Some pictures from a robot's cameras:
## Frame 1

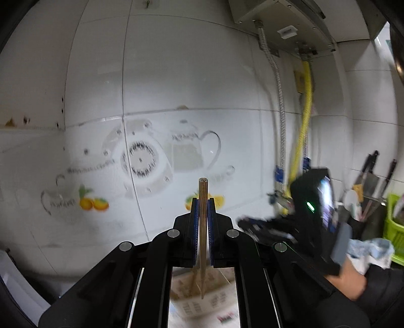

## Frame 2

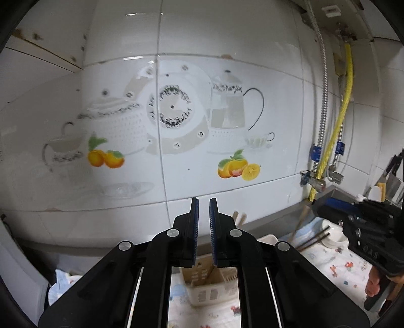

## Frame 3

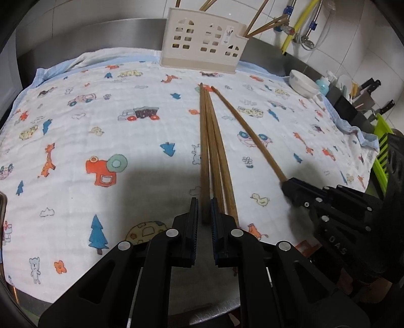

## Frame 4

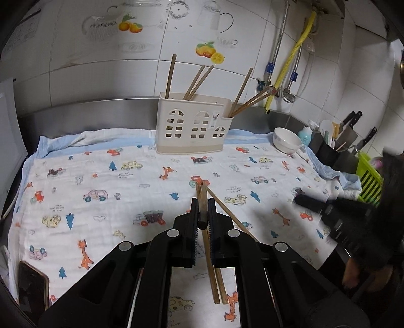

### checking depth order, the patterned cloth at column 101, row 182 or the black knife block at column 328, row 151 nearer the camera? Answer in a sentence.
The nearer one is the patterned cloth.

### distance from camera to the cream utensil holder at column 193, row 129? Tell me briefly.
Roughly 36.7 centimetres.

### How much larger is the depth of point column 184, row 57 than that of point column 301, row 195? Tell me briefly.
Around 20.4 centimetres, I think.

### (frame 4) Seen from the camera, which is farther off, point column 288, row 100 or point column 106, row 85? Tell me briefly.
Looks like point column 288, row 100.

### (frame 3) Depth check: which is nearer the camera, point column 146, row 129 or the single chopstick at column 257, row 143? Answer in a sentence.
Point column 146, row 129 is closer to the camera.

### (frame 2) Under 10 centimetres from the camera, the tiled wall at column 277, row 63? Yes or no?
no

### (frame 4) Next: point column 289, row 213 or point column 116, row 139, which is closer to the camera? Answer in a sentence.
Pretty sure it's point column 289, row 213.

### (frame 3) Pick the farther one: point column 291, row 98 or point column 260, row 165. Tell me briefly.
Looks like point column 291, row 98.

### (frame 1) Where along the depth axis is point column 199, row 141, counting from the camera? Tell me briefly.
Close to 32.3 centimetres.

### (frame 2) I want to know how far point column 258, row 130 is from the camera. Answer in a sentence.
I'd say 28.7 centimetres.

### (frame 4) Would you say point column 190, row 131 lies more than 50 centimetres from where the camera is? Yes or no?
no

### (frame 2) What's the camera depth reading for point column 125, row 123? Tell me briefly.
20.9 centimetres.

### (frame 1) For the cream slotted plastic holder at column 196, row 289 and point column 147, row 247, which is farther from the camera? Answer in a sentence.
The cream slotted plastic holder at column 196, row 289 sits farther back.

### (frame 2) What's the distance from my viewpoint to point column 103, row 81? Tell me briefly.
Maybe 17.4 centimetres.

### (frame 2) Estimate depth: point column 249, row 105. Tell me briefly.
Around 26.3 centimetres.

